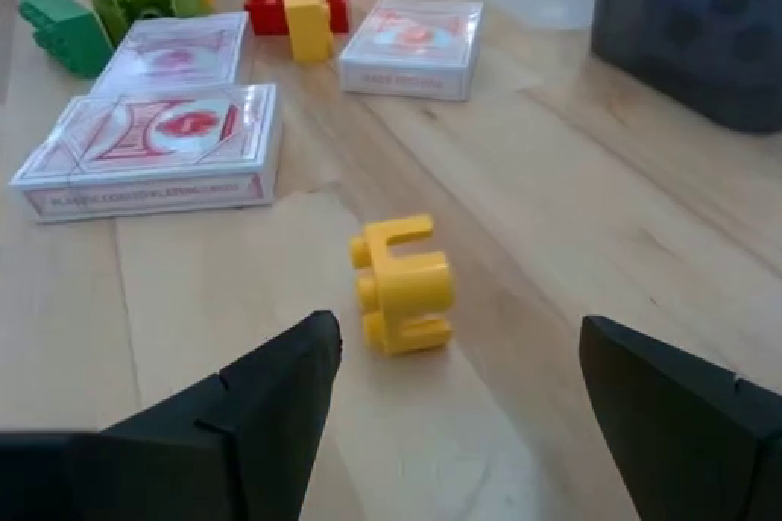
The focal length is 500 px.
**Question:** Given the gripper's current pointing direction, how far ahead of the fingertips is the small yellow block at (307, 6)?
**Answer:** 202 millimeters.

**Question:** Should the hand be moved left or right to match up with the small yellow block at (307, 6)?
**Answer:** Left.

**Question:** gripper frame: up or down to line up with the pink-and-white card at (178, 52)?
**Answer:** Up.

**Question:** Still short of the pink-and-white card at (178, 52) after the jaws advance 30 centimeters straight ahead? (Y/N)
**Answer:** N.

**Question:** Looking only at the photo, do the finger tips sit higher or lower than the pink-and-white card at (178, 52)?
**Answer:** Lower.

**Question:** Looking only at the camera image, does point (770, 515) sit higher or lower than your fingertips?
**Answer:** Lower.

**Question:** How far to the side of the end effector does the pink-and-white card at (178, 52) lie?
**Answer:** 134 millimeters to the left.

